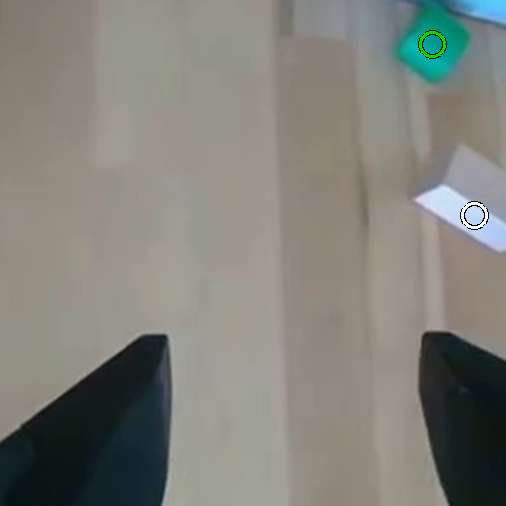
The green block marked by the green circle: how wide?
3.3 centimeters
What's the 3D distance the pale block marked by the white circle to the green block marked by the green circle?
10.0 centimeters
